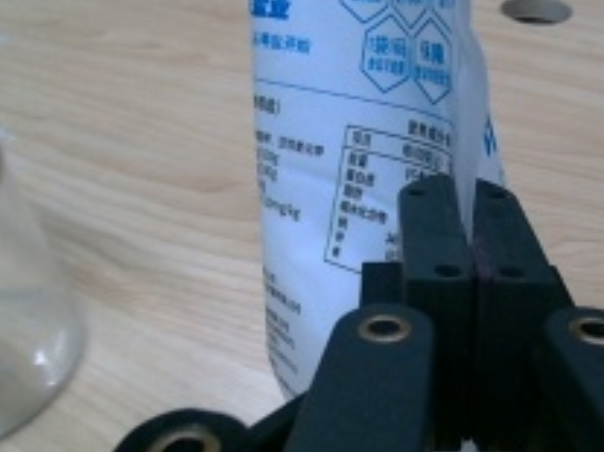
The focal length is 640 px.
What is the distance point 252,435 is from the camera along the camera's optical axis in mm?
62

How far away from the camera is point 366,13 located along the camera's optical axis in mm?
116

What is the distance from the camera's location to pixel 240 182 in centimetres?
30.8

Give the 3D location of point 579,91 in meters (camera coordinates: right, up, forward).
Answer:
(0.155, 0.075, 0.336)

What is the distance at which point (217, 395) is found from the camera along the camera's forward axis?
22.2 cm

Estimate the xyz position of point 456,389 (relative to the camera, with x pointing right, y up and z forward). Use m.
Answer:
(0.020, -0.021, 0.080)

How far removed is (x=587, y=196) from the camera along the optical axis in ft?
0.893

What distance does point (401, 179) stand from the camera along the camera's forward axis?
12.7 cm

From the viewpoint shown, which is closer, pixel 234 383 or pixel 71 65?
pixel 234 383

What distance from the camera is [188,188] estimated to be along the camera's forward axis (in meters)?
0.309

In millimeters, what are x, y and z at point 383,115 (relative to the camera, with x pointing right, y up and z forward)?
(16, 22, 123)

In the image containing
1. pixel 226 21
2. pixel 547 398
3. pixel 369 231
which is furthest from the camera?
pixel 226 21

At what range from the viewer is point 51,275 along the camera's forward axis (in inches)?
8.89

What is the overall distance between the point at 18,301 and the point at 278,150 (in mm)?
111

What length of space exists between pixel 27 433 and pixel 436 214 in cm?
18.0

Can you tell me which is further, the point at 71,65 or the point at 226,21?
the point at 226,21

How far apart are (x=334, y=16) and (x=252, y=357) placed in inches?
5.64

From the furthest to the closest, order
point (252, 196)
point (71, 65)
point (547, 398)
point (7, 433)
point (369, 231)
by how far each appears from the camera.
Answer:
point (71, 65) > point (252, 196) > point (7, 433) > point (369, 231) > point (547, 398)

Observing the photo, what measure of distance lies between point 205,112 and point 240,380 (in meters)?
0.178

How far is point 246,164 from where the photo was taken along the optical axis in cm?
31.7

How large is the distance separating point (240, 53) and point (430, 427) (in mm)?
369

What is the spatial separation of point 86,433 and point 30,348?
0.107ft

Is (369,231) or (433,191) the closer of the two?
(433,191)
